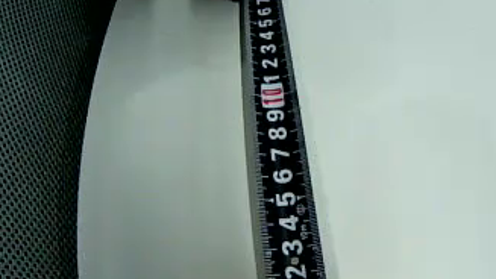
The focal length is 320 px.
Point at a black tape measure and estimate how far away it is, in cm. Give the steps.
Pixel: (285, 217)
Opposite edges: (250, 162), (305, 154)
Span in the image = sqrt((305 - 250)**2 + (162 - 154)**2) = 56 px
Real span ~ 2.4 cm
Distance = focal length * real span / span in the image = 320 * 2.4 / 56 = 13.7 cm
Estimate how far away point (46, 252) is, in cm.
13.8
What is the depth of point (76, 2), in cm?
19.2
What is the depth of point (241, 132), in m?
0.157
